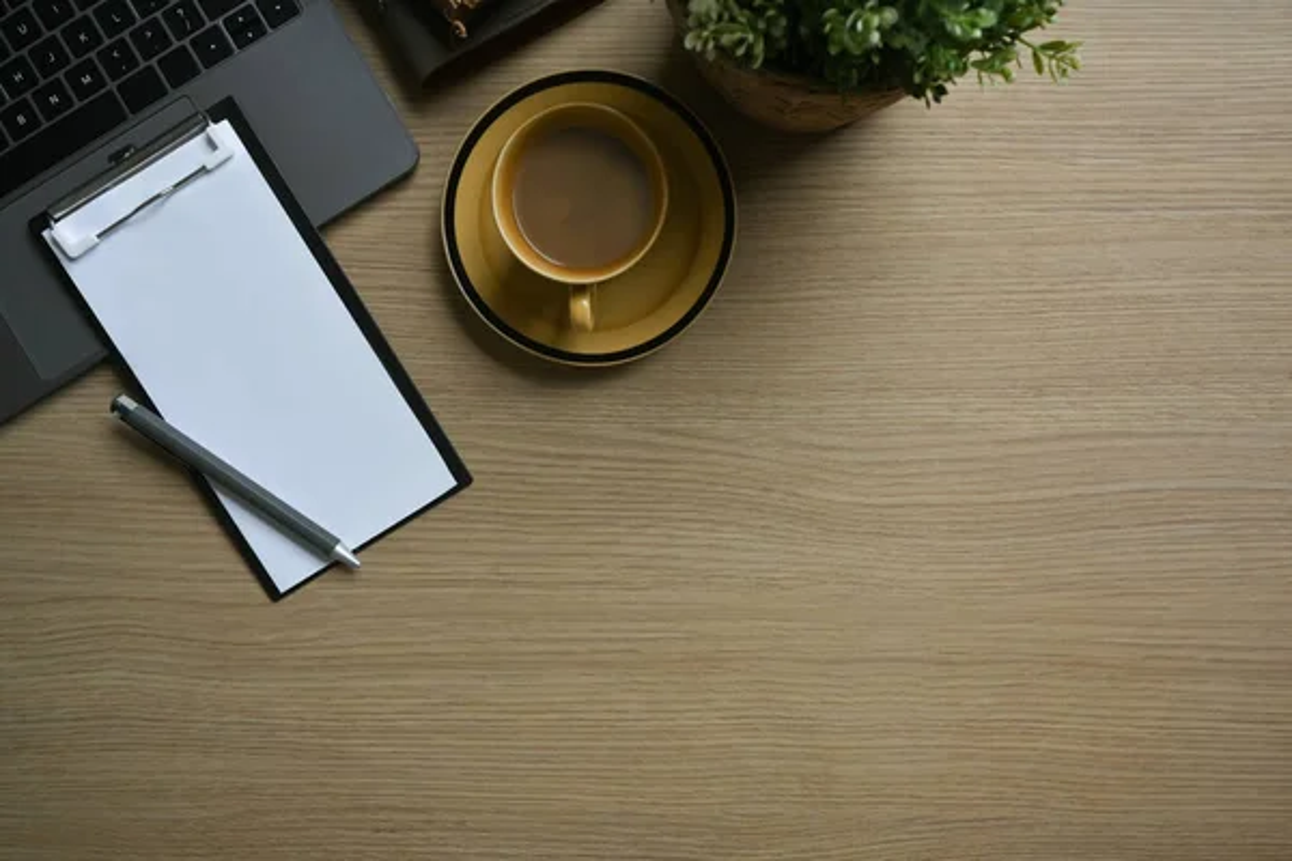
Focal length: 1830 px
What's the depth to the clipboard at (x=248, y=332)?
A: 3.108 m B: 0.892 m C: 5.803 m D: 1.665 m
B: 0.892 m
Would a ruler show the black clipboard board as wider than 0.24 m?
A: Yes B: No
B: No
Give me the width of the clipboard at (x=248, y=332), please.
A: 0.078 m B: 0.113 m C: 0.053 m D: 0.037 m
B: 0.113 m
